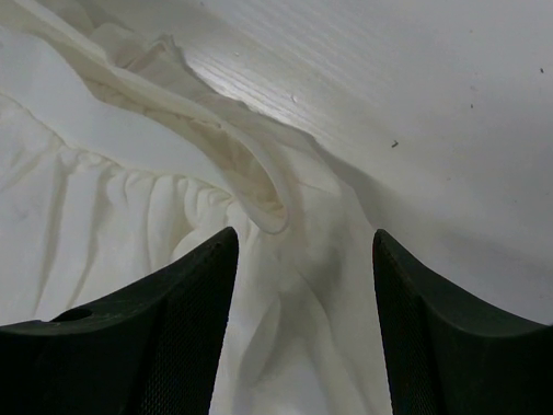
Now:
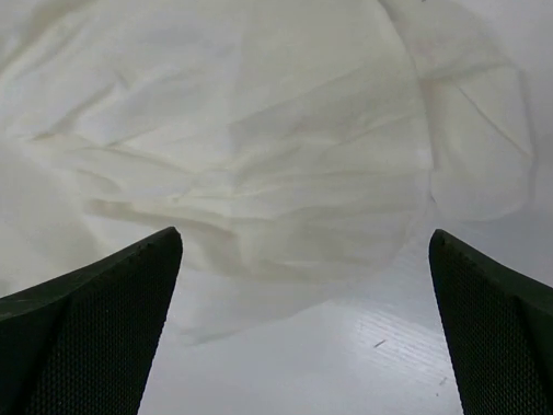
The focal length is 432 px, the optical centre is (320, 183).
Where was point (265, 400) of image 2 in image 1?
out of view
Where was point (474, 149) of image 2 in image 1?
hidden
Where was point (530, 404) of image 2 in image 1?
on the gripper
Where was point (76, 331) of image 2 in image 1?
on the gripper
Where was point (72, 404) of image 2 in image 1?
on the gripper
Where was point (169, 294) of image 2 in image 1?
on the gripper
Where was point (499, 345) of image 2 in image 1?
on the gripper
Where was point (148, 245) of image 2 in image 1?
on the gripper
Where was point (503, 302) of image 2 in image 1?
on the gripper
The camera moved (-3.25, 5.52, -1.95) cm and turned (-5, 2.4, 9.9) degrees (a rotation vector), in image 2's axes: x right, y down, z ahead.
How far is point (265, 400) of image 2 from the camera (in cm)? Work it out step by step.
Same point in image 1: out of view, so can't triangulate
Estimated depth ≈ 27.2 cm
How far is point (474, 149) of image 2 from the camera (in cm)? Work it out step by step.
Same point in image 1: hidden, so can't triangulate
Estimated depth ≈ 23.4 cm
